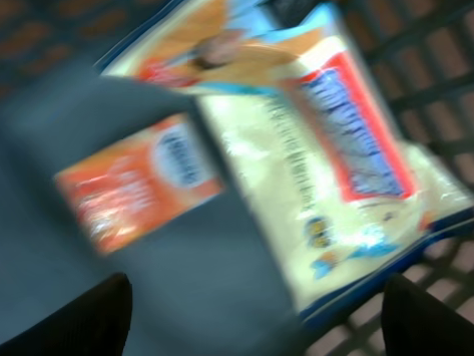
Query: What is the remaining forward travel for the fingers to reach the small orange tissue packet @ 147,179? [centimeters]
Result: 9.2
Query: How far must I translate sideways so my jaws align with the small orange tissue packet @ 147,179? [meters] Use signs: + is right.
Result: -0.058
